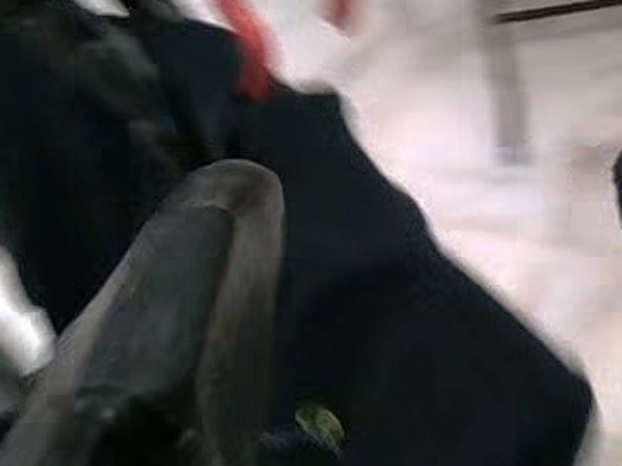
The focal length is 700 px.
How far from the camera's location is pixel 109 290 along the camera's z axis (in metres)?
0.072

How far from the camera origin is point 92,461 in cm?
6.8

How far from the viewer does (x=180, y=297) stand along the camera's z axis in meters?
0.068

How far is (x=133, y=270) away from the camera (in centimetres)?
7.1

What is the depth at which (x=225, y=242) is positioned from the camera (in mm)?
73

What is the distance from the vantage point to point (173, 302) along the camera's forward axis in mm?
68
